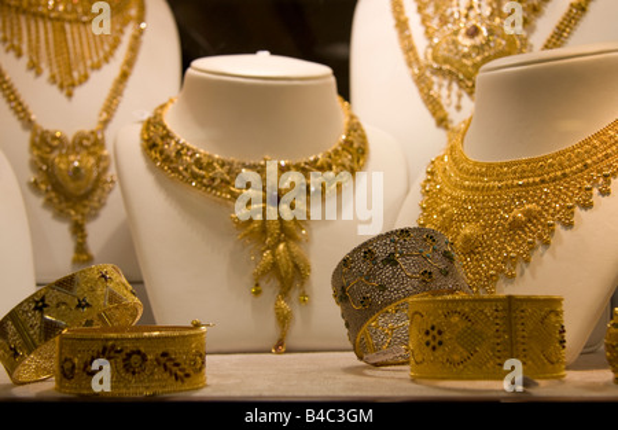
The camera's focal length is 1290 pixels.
Input: Does the gold necklace at pixel [265, 225] have a width larger than 0.26 meters?
Output: no
Input: What is the depth value of the gold necklace at pixel [265, 225] (meters)? No need to be exact.
Output: 0.86 meters
Input: Please estimate the real-world length of the wide gold cuff bracelet at pixel [485, 335], taking its longest visible dimension. I need it in meters. No need to be exact.
Output: 0.08 meters
Input: What depth does the camera see the wide gold cuff bracelet at pixel [485, 335] at (meters)? No need to be exact.
Output: 0.66 meters
Input: Roughly how long would you say the gold bangle with black pattern at pixel [131, 360] is (meters)? No need to be exact.
Output: 0.08 meters
Input: How long would a straight line from the gold bangle with black pattern at pixel [131, 360] to the gold necklace at pixel [265, 225] be (meters)? No need to be exact.
Output: 0.22 meters
